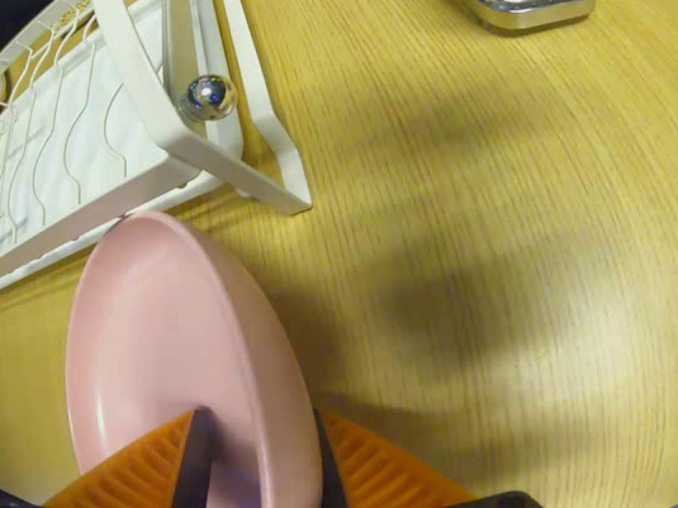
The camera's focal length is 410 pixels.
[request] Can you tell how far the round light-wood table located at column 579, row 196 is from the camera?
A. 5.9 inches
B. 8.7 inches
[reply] A.
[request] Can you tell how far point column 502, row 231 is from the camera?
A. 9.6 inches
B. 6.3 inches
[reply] B.
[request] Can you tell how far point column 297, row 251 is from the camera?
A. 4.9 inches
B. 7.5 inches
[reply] B.
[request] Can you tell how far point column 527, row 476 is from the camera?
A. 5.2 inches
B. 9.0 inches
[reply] A.
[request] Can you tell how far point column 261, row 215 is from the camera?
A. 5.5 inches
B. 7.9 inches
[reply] B.
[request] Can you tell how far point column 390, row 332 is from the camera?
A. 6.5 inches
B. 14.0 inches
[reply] A.
